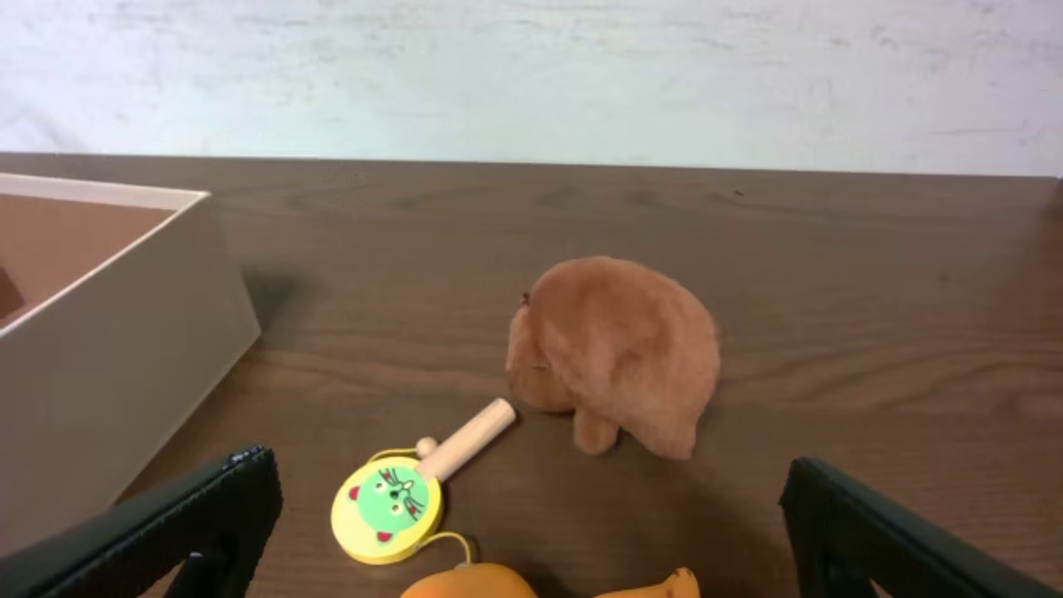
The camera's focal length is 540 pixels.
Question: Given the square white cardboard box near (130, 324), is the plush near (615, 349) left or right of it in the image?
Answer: right

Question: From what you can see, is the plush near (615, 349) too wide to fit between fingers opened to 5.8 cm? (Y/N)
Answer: Y

